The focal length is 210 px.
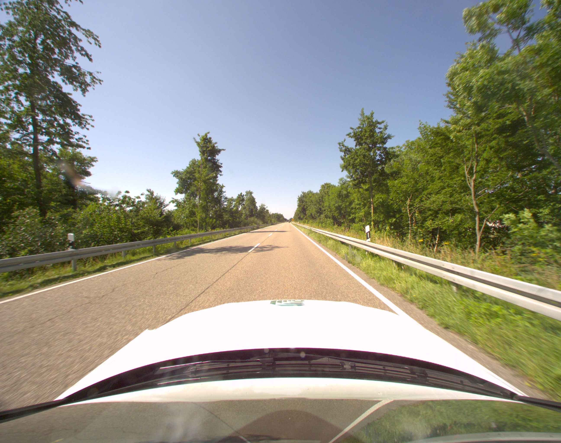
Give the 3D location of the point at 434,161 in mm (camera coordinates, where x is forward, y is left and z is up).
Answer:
(13706, -9819, 3803)

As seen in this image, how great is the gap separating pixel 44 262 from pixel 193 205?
30.5 metres

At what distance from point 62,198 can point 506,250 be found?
18.8 meters

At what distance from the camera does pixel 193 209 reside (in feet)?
111

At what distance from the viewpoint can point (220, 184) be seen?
179 feet

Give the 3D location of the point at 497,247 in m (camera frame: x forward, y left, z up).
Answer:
(4.99, -5.06, -0.64)

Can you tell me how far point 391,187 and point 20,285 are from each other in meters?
17.6

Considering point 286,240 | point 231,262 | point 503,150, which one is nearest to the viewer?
point 231,262

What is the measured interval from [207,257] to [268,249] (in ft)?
11.5

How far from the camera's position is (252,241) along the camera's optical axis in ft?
54.8

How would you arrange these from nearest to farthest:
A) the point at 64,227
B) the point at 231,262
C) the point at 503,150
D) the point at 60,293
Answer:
the point at 60,293 < the point at 231,262 < the point at 503,150 < the point at 64,227

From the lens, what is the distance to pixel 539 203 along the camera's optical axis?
871 centimetres

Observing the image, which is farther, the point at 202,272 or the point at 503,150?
the point at 503,150

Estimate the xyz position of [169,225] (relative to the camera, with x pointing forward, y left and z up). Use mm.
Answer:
(26453, 14533, -667)

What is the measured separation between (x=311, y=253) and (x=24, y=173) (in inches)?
609

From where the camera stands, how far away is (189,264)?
25.2ft

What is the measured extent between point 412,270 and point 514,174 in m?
8.01

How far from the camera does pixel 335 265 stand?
22.7 ft

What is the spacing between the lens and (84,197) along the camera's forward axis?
25466 millimetres

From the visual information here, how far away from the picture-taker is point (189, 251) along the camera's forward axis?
11217 mm

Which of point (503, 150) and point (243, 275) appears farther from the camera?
point (503, 150)

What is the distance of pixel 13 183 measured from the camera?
11393mm

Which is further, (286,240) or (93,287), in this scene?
(286,240)
